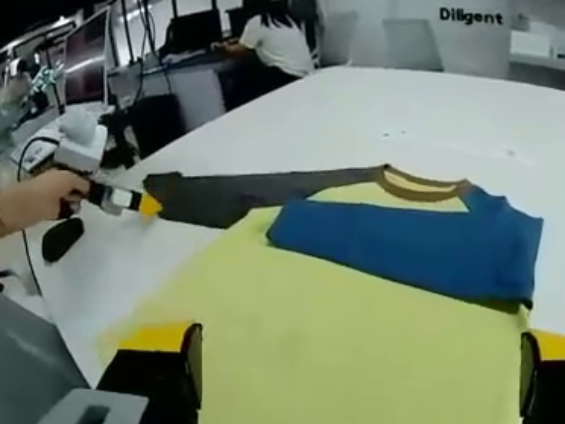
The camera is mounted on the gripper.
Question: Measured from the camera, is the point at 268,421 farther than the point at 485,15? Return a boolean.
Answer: false

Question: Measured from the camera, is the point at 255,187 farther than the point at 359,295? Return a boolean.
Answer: true

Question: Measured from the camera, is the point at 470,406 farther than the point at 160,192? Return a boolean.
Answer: false

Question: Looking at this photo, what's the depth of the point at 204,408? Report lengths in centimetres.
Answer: roughly 22.2 centimetres

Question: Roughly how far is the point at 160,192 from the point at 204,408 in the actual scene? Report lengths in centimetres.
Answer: roughly 39.8 centimetres

